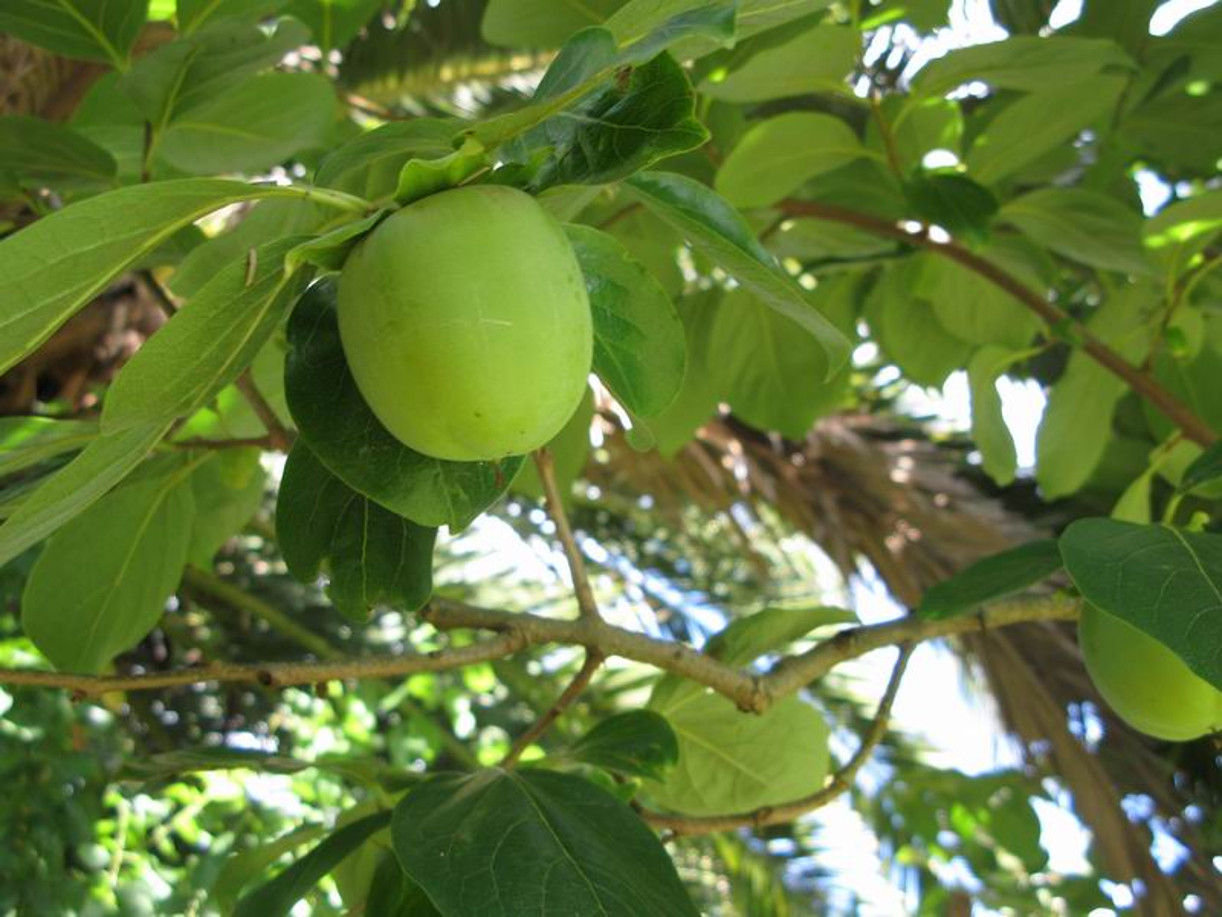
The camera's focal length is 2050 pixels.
> Please check if the green fruit near (468, 323)'s width goes beyond 3 centimeters.
yes
> What's the depth to the green leaf near (367, 436)? Roughly is fine.
roughly 49 centimeters
